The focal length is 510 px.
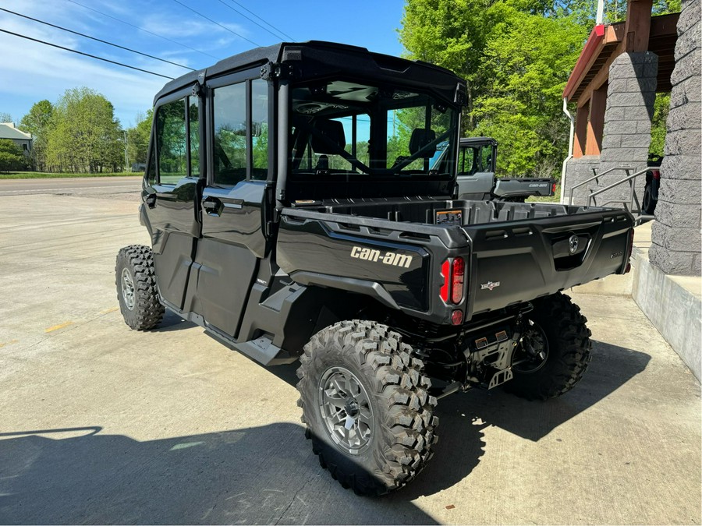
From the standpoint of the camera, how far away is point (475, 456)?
3.22m

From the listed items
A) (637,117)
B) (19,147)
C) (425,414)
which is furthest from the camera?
(19,147)

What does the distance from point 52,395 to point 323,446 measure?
2.43m

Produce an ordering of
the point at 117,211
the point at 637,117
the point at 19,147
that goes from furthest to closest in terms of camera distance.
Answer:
the point at 19,147 → the point at 117,211 → the point at 637,117

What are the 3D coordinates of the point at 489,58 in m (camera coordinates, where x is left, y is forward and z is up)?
(-6.97, 25.86, 10.28)

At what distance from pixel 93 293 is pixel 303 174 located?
5069mm

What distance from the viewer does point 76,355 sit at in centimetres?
489

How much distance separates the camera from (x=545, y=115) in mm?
24984

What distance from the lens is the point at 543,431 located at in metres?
3.52

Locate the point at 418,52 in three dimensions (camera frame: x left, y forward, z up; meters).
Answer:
(-3.48, 26.52, 10.87)

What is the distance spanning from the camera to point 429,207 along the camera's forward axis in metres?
4.07

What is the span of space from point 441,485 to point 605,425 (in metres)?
1.43

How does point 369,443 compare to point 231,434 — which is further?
point 231,434

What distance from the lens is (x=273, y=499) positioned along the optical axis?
2.79 metres

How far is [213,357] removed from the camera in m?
4.85

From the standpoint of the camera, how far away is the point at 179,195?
4352 mm

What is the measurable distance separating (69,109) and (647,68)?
76.0 m

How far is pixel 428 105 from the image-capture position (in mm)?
3990

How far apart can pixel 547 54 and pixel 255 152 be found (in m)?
23.7

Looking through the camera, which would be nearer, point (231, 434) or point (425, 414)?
point (425, 414)

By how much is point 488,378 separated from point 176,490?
1927 millimetres

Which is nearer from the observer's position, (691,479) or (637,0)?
(691,479)

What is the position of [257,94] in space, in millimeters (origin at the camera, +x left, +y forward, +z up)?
(626, 3424, 1123)
